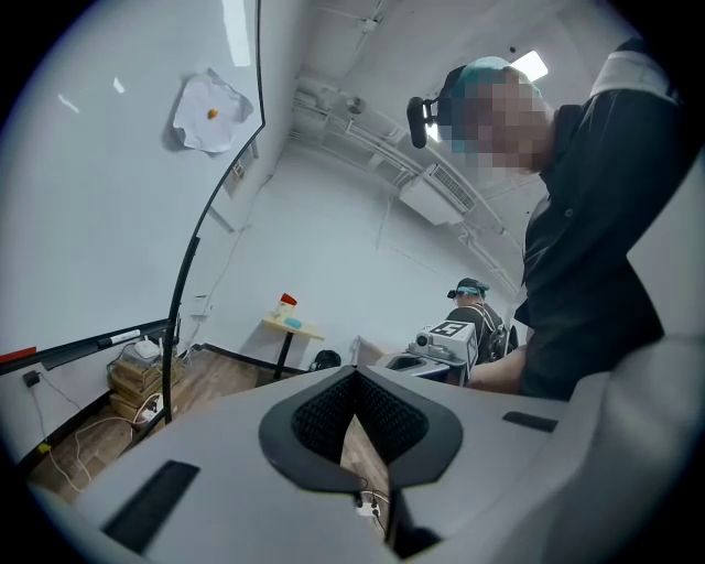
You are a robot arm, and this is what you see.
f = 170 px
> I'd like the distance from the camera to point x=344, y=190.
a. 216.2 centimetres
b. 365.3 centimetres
a
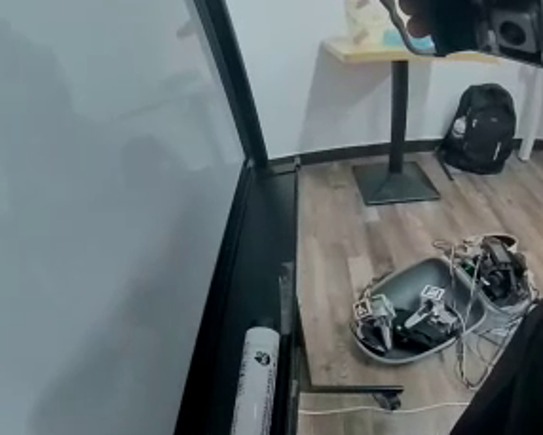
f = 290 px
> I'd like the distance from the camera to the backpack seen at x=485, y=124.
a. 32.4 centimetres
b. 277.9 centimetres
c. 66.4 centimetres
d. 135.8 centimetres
d
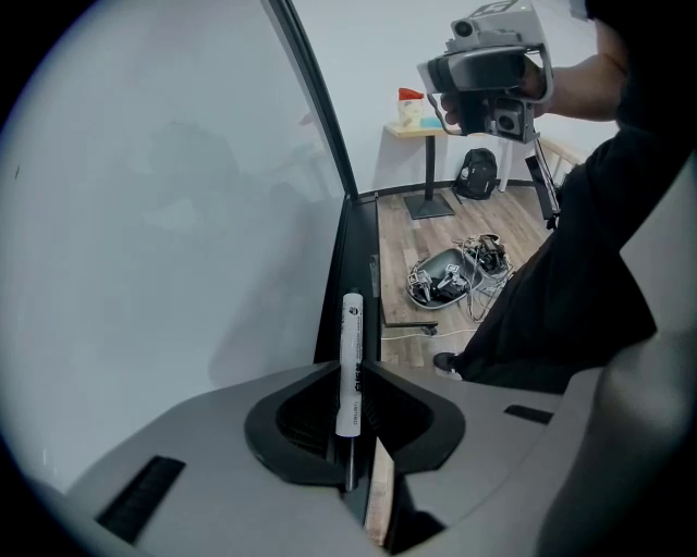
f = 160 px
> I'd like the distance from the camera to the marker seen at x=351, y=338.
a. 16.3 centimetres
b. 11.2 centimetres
b
